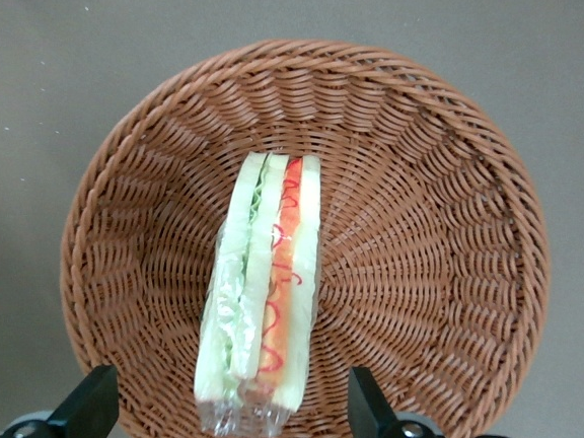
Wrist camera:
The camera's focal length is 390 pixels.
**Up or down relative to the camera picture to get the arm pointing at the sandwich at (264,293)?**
up

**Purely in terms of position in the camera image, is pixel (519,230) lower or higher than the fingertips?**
higher

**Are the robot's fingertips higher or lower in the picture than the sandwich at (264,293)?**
lower

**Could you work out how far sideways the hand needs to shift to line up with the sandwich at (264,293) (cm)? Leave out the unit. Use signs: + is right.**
+1.2

